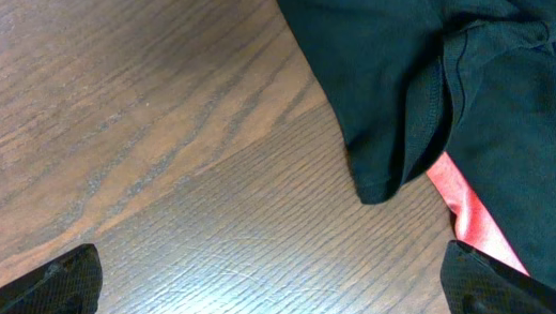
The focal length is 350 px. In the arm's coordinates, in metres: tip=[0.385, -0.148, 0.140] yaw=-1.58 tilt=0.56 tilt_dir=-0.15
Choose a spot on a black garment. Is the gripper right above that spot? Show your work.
Black garment: at (456, 42)
Where the gripper would land: (250, 220)
Gap right in the picture ≈ 0.137 m
Gap up in the picture ≈ 0.121 m
Picture right, in the arm's axes = (cos(yaw), sin(yaw)) = (cos(-1.58), sin(-1.58)) = (-0.009, -1.000)
Picture up, in the arm's axes = (-sin(yaw), cos(yaw)) = (1.000, -0.009)
Move = gap right × picture right + gap up × picture up = 0.137 × (-0.009, -1.000) + 0.121 × (1.000, -0.009) = (0.120, -0.138) m
Goal = tip + move = (0.385, -0.148) + (0.120, -0.138) = (0.505, -0.286) m
Length of the move = √(0.120² + (-0.138)²) = 0.183 m
Lined up (within 0.02 m)? 0.183 ≥ 0.02, so no
